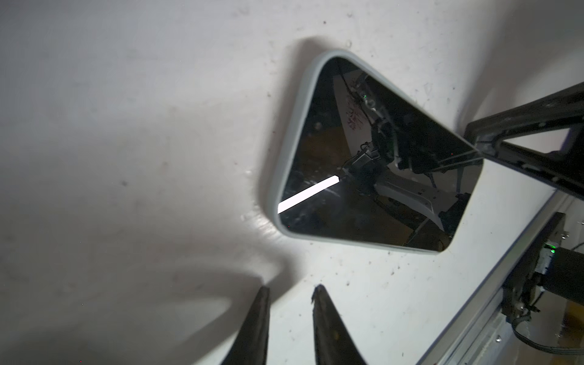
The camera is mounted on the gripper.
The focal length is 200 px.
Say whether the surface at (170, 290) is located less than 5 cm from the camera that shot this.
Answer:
No
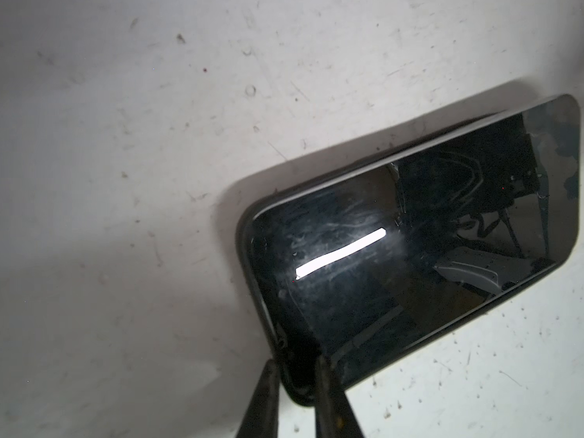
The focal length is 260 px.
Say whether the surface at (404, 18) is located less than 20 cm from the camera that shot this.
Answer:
Yes
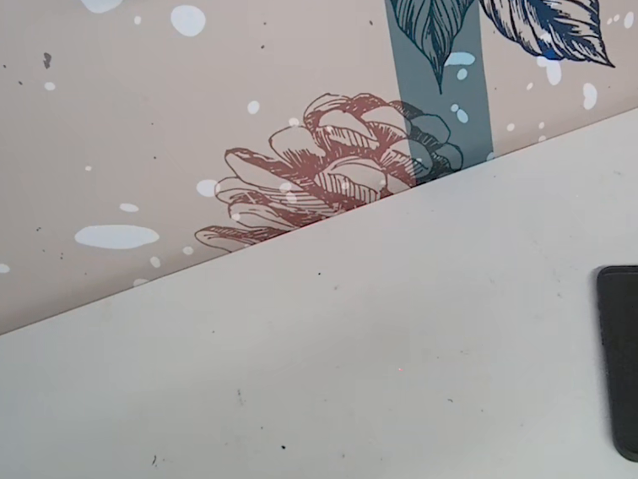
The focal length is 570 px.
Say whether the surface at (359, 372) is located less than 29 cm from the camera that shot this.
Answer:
No
